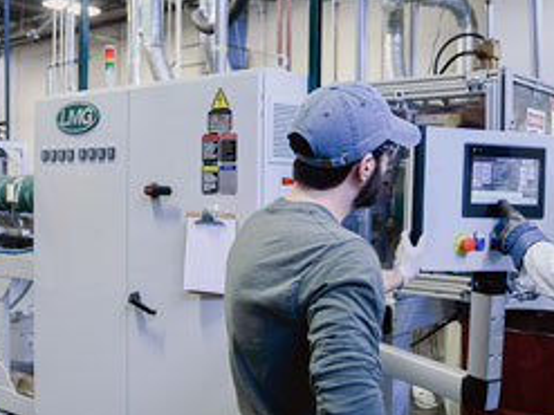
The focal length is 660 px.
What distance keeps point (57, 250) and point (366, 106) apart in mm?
1832

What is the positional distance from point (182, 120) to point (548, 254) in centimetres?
118

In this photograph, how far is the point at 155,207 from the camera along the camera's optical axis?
2145mm

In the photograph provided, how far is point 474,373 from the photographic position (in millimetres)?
1427

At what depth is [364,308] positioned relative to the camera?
84 centimetres

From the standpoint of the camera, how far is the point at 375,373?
32.9 inches

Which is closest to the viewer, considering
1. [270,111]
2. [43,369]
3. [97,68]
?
[270,111]

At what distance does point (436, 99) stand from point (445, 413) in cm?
149

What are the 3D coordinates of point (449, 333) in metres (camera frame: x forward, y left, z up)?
(2.69, -0.71, -0.51)

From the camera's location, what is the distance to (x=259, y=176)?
186 centimetres

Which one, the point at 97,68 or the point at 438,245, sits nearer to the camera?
the point at 438,245

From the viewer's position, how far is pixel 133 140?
2214mm

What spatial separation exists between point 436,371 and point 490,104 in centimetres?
77

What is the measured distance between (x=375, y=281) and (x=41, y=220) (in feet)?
6.59

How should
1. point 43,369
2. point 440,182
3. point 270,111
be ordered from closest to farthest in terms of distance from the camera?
point 440,182
point 270,111
point 43,369

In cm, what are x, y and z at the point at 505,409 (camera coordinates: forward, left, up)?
(193, -68, -60)

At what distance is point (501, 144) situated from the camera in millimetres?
1513

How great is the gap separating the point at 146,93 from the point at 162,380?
3.01ft

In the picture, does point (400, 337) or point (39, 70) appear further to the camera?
point (39, 70)

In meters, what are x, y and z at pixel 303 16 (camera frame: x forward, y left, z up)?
(8.69, -0.37, 2.52)

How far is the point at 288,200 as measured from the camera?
38.4 inches

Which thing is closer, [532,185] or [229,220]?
[532,185]

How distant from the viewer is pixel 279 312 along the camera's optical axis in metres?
0.90
